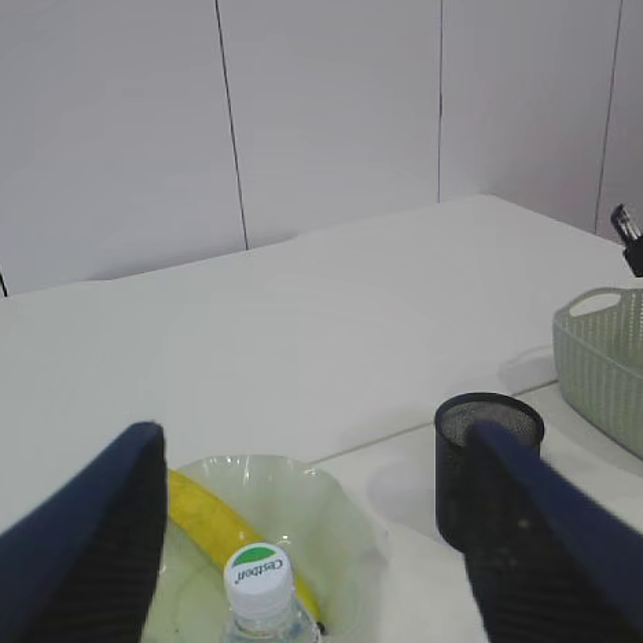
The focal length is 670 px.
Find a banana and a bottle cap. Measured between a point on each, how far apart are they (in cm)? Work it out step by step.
Banana: pixel (208, 520), depth ≈ 53.5 cm
Bottle cap: pixel (260, 587), depth ≈ 31.3 cm
Offset across the image ≈ 7.0 cm
Depth offset = 53.5 - 31.3 = 22.2 cm
Distance = √(offset across the image² + depth offset²) = √(7.0² + 22.2²) = 23.3 cm
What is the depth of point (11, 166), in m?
0.988
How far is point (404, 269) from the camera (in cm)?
103.1
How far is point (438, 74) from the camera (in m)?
1.183
